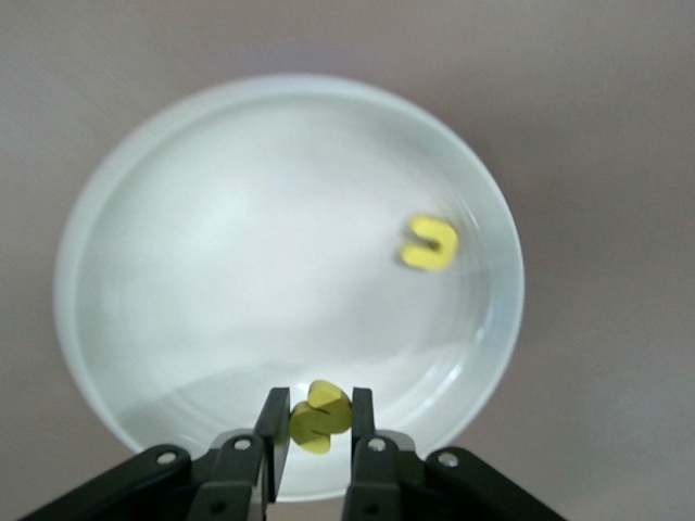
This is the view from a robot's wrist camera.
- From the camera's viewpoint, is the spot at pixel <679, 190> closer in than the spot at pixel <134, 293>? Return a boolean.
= False
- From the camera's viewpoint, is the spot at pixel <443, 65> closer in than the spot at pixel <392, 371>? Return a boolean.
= True
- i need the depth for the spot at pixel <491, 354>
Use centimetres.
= 20.7
